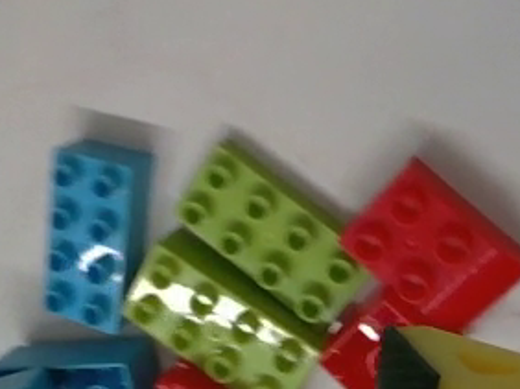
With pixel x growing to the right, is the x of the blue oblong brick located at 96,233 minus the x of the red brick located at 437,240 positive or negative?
negative
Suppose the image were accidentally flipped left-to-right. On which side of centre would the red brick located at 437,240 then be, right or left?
left
